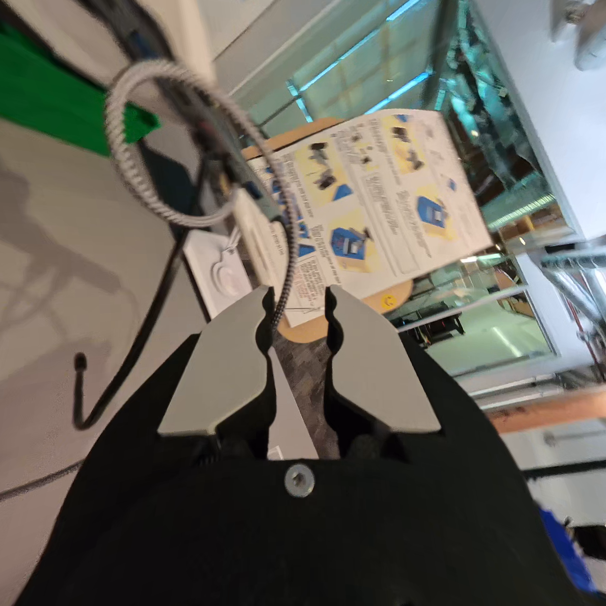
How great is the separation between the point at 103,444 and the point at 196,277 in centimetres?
43.6

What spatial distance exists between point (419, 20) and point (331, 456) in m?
5.348

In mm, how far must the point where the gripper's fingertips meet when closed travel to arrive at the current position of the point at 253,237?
297

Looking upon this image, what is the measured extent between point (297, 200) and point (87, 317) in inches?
12.91

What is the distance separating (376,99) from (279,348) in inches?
195.30

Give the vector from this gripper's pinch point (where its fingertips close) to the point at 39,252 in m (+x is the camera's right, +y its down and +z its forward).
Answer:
(-0.282, -0.048, 0.128)

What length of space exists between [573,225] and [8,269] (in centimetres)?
313.7

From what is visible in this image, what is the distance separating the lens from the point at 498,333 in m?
4.188

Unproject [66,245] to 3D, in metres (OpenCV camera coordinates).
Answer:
(-0.278, -0.067, 0.299)

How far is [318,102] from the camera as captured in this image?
159.42 inches

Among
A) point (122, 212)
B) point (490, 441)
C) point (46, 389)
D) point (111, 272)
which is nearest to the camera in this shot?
point (490, 441)

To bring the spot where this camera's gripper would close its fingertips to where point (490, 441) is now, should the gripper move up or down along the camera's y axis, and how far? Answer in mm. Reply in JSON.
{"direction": "down", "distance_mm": 40}

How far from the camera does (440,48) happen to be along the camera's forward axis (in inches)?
148.47

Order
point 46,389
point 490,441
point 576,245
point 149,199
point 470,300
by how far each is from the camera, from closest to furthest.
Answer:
1. point 490,441
2. point 149,199
3. point 46,389
4. point 576,245
5. point 470,300

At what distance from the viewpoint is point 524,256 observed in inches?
124.48

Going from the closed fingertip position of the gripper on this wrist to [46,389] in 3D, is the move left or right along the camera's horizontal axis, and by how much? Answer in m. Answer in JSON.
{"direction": "left", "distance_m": 0.240}

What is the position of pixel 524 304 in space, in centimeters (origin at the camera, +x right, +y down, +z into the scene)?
(387.7, 2.5, 445.2)

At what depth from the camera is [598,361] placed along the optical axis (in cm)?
307.1

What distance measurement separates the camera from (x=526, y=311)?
14.014 ft

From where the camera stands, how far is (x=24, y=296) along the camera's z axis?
0.249 meters

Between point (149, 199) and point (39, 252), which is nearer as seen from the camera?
point (149, 199)

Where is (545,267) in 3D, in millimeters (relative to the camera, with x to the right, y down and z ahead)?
(2578, -374, 2699)

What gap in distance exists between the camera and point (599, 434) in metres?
3.655

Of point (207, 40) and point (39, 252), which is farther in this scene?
point (207, 40)

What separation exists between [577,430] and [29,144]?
591.5cm

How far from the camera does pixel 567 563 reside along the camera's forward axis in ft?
4.562
